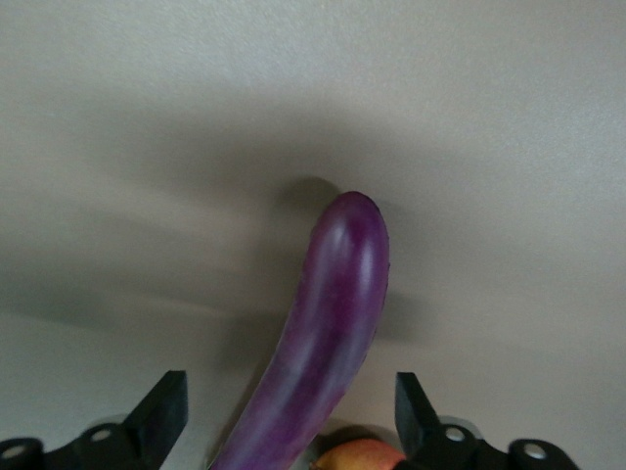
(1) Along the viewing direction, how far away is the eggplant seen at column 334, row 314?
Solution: 0.151 m.
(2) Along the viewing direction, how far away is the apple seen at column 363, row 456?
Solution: 0.212 m.
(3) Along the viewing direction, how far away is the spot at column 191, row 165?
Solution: 0.163 m.
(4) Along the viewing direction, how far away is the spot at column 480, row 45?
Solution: 0.157 m.
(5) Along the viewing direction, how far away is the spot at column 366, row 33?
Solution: 0.151 m.
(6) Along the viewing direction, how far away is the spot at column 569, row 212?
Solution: 0.194 m.
